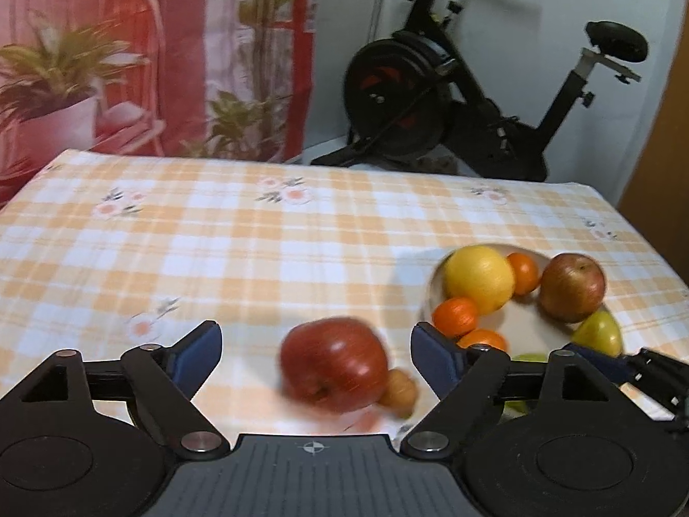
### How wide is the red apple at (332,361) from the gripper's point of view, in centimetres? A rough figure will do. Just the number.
6

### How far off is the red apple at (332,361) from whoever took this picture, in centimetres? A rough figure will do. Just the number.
20

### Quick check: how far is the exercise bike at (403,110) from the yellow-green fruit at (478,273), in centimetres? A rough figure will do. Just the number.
116

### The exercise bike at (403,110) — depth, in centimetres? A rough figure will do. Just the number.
131

